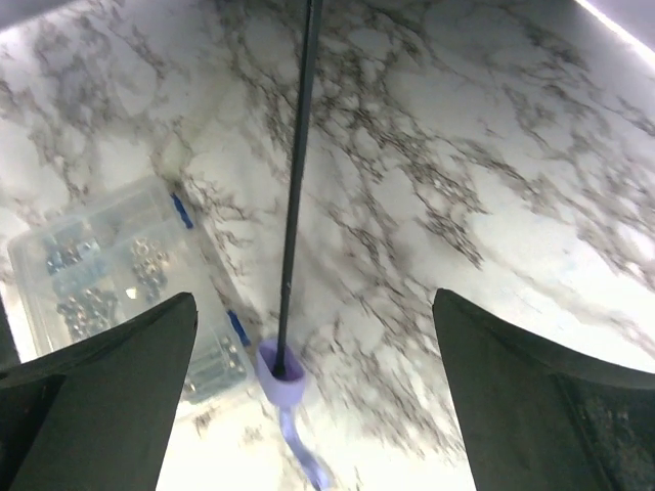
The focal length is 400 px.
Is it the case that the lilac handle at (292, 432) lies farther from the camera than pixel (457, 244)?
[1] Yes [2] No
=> 2
